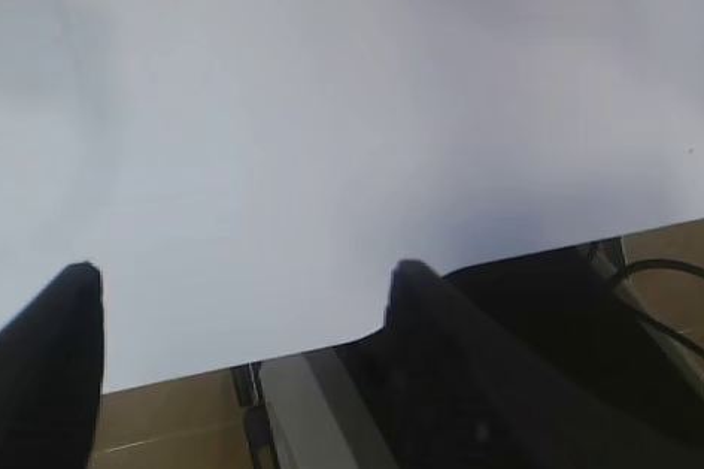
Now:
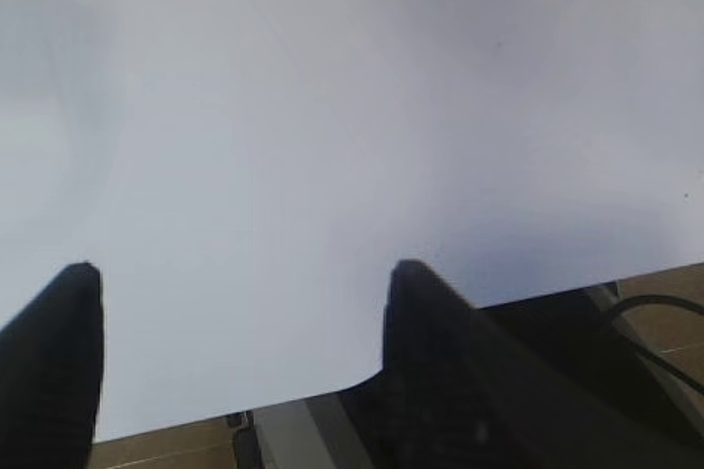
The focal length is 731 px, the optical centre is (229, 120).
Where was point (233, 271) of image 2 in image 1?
[242, 228]
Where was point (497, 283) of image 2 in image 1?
[501, 239]
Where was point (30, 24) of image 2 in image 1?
out of view
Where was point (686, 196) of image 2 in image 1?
[688, 153]
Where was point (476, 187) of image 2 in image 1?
[481, 145]
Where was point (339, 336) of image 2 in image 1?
[346, 292]
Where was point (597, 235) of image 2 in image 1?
[600, 192]
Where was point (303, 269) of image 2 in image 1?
[310, 226]
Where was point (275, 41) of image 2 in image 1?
[282, 1]
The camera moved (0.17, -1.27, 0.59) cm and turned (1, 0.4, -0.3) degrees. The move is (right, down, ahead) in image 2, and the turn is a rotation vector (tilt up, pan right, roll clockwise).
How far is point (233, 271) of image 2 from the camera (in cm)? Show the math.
Match in image 1: (242, 228)
Lens distortion: small
Without the rotation = (242, 228) rotated by (-1, -0.4, 0.3) degrees = (236, 241)
Parallax in y = 241 − 271 = -30 px
Pixels from centre = 241 − 120 = 121 px
Depth = (focal length × move down − pixels from centre × move ahead) / parallax = (731 × (-1.27) − 121 × 0.59) / (-30) = (-928.37 − 71.39) / (-30) = -999.76 / (-30) = 33.3 cm
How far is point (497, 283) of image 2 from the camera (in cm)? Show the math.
Match in image 1: (501, 239)
Lens distortion: small
Without the rotation = (501, 239) rotated by (-1, -0.4, 0.3) degrees = (495, 253)
Parallax in y = 253 − 283 = -30 px
Pixels from centre = 253 − 120 = 133 px
Depth = (focal length × move down − pixels from centre × move ahead) / parallax = (731 × (-1.27) − 133 × 0.59) / (-30) = (-928.37 − 78.47) / (-30) = -1006.84 / (-30) = 33.6 cm
